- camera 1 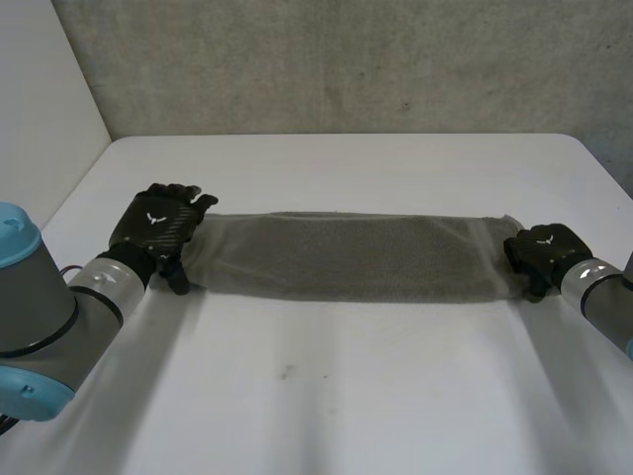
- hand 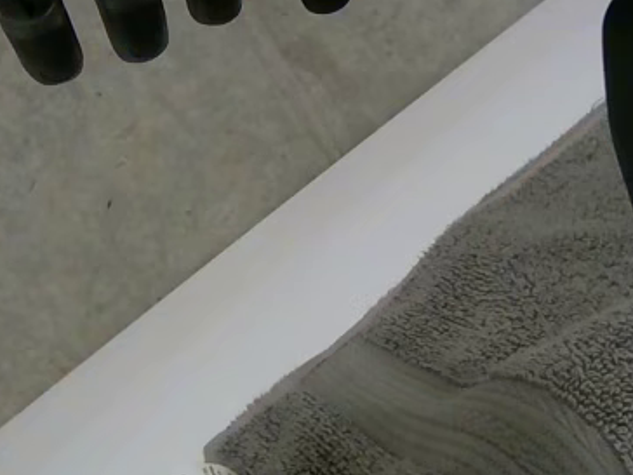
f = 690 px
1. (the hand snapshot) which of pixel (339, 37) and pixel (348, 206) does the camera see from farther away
Pixel (339, 37)
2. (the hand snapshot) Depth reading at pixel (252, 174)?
26.9 inches
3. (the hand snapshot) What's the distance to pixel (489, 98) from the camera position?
23.4 inches
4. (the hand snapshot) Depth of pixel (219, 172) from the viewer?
26.4 inches
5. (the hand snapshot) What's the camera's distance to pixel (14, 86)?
23.6 inches
